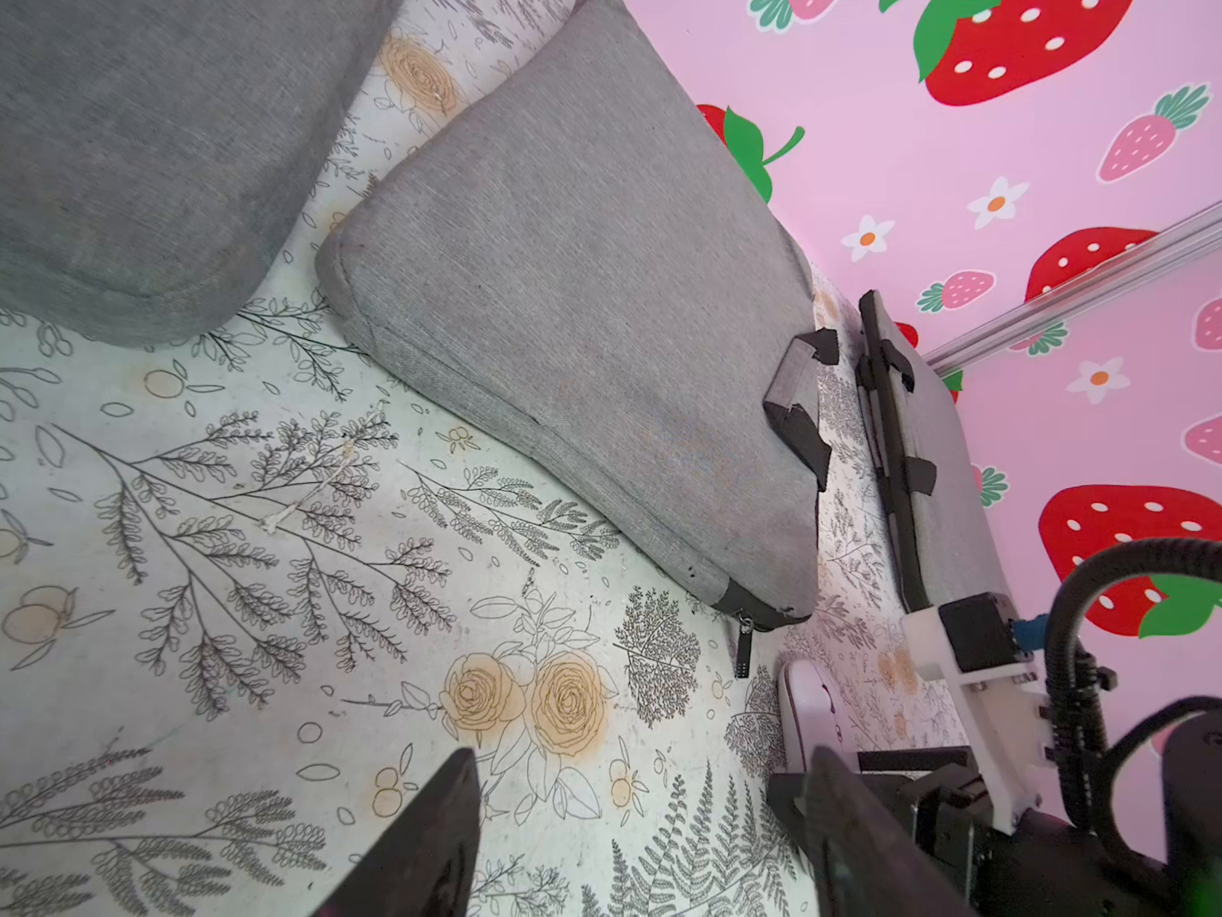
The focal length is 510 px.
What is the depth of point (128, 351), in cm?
15.5
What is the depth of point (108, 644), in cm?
13.2
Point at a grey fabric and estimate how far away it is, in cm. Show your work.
Pixel: (567, 269)
Edge pixels: (447, 126), (816, 551)
Size in pixels = sqrt((816 - 447)**2 + (551 - 126)**2) = 563 px
Real size ~ 28.8 cm
Depth = focal length * real size / size in pixels = 510 * 28.8 / 563 = 26.1 cm
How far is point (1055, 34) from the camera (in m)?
0.492
